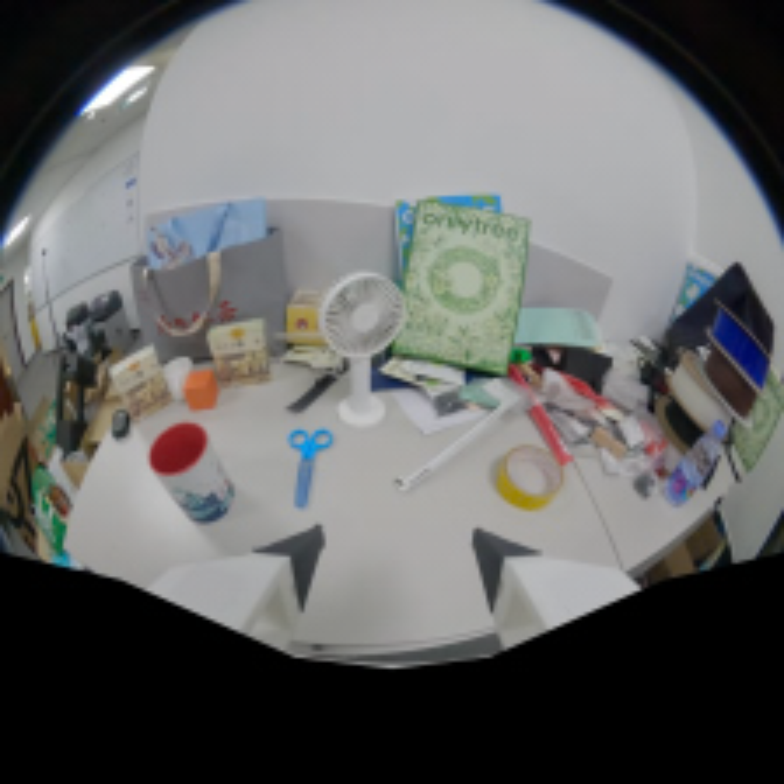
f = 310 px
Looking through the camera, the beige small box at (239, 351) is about 45.8 centimeters away.
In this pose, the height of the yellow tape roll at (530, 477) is 3.2 centimeters.
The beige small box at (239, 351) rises 11.2 centimeters from the work surface.
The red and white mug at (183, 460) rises 9.2 centimeters from the work surface.
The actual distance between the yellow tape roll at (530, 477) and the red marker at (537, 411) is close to 12.9 centimeters.
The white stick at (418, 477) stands 3.3 centimeters high.
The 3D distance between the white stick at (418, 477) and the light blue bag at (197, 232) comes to 57.0 centimeters.
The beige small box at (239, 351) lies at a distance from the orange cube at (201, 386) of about 8.7 centimeters.
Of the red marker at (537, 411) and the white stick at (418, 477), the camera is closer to the white stick.
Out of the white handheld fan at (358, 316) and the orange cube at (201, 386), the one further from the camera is the orange cube.
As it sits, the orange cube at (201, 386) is 4.9 centimeters tall.
